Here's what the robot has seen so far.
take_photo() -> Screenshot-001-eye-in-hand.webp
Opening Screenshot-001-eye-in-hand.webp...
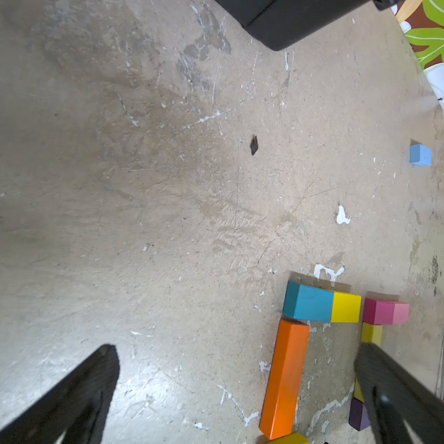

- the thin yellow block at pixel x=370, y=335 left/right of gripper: Right.
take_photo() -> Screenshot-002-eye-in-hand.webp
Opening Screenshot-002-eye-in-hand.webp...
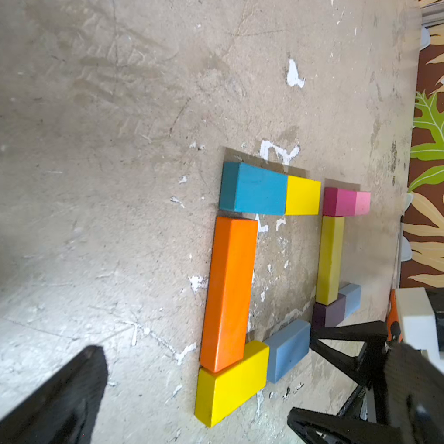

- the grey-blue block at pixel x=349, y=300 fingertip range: 0.311 m.
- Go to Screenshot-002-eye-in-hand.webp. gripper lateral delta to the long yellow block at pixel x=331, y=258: 0.085 m to the right.
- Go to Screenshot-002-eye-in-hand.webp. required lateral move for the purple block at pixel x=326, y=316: Right.
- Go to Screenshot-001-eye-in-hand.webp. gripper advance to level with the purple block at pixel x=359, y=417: 0.109 m.
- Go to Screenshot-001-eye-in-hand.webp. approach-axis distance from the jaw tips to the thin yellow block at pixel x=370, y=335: 0.162 m.
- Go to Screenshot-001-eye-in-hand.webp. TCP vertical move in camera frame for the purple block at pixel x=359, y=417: Down.
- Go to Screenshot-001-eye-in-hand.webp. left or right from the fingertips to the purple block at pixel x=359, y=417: Right.
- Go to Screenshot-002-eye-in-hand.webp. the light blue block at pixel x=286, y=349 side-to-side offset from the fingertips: 0.029 m to the right.
